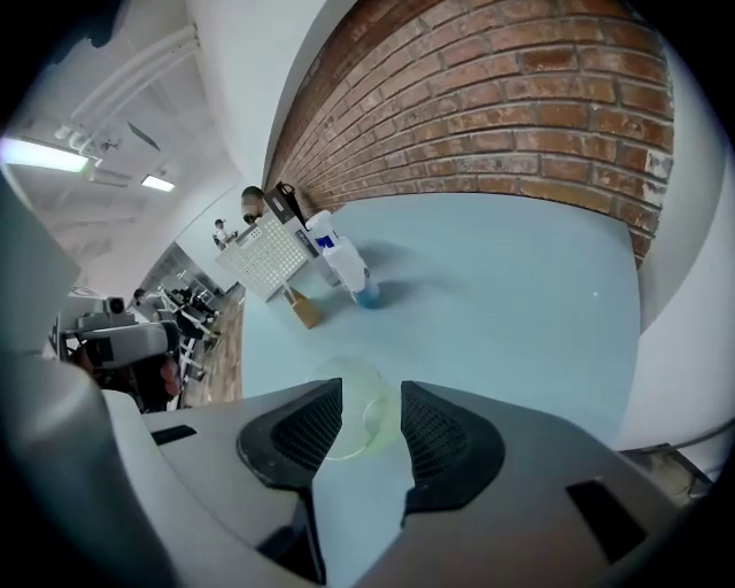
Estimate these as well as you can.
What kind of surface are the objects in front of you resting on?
A smooth, pale blue tabletop.
Could you estimate how far the cup at x=349, y=403 is from the camera? Use m. A rough figure will do. Format: JSON
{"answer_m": 0.21}
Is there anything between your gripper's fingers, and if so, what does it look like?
A pale green, translucent cup-like object is between the gripper's fingers.
Need the closer of the surface at x=268, y=337 and the surface at x=339, y=204 to the camera. Format: JSON
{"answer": "surface at x=268, y=337"}
How long would a straight line from the surface at x=236, y=312 to the cup at x=349, y=403 be? Use m. A rough figure will do. Format: JSON
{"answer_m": 3.70}
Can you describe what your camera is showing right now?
My gripper is over a pale blue table with a pale green cup-like object between its fingers, a white basket and bottles further back, a brick wall behind, and a room with ceiling lights to the left.
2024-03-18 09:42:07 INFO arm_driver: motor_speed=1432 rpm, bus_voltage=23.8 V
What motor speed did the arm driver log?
1432 rpm
